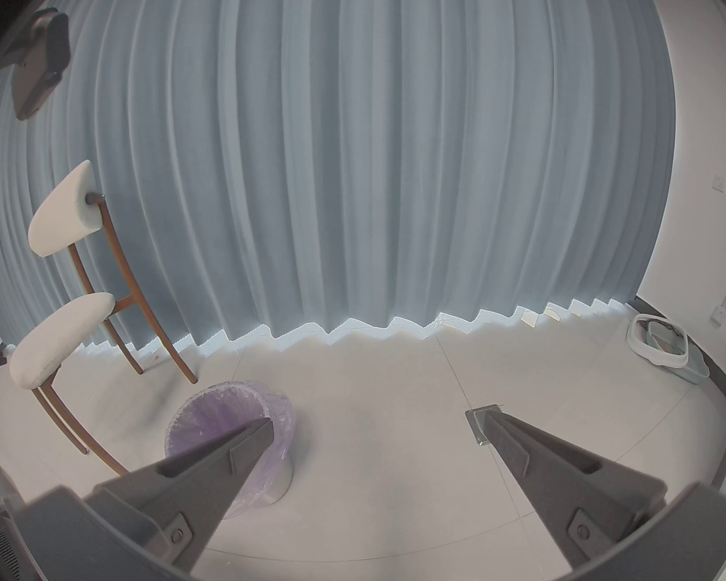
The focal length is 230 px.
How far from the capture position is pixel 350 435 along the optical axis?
0.555 m

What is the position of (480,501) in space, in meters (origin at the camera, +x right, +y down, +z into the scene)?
(0.261, 0.481, 0.352)

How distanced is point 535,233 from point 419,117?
1.966 ft

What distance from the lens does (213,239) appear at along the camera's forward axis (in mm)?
729

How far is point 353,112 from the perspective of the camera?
591mm

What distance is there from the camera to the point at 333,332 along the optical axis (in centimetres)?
97.1

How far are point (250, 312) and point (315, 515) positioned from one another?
2.537 feet

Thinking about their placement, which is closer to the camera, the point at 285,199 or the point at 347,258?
the point at 285,199

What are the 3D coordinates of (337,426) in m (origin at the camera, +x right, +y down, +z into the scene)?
(-0.079, 0.382, 0.585)

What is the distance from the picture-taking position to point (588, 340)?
2.483ft

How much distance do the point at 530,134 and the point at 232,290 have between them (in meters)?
1.217

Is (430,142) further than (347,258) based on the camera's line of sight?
No

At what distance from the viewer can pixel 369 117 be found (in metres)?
0.589

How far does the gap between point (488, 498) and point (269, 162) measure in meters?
1.096

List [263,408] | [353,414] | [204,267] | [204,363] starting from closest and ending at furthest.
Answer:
[263,408], [353,414], [204,267], [204,363]

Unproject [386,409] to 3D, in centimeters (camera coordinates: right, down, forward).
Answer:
(6.5, 35.2, 62.2)

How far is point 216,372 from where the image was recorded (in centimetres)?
78.0

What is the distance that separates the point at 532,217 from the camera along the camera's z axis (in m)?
0.719

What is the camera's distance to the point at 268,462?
1.085 feet

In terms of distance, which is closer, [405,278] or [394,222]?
[394,222]

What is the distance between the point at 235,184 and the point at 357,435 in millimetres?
810

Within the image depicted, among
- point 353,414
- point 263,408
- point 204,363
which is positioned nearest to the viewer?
point 263,408

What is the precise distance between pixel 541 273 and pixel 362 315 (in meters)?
0.812
